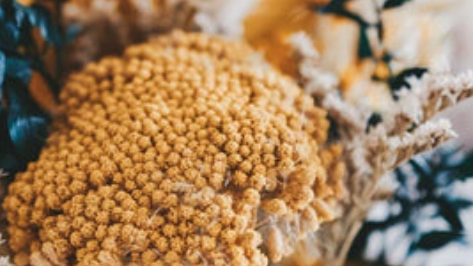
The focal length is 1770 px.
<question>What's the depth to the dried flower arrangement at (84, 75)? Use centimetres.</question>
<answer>around 59.9 cm</answer>
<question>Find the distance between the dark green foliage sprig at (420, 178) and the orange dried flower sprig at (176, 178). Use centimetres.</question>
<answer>around 12.1 cm</answer>
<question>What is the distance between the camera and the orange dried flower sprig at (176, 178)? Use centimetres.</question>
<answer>around 54.3 cm</answer>
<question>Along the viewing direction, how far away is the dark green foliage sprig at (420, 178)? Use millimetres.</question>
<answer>around 624 mm</answer>
